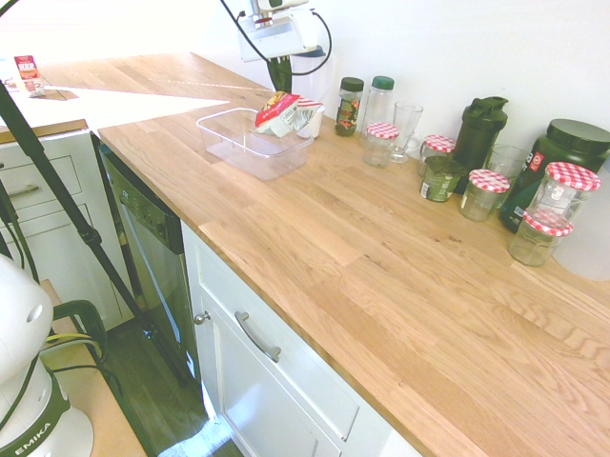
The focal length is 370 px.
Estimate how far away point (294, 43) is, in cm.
68.8
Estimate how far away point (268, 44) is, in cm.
73.3
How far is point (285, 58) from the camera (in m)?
0.737
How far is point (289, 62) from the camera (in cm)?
74.8
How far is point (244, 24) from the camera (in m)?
0.753
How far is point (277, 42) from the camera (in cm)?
71.4
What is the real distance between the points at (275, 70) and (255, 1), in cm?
12.8
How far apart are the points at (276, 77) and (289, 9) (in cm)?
13.9
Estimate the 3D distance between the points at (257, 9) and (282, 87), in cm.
14.5
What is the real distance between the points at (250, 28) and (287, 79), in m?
0.123
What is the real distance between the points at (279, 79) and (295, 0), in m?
0.152
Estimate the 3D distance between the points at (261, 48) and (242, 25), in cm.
6.5
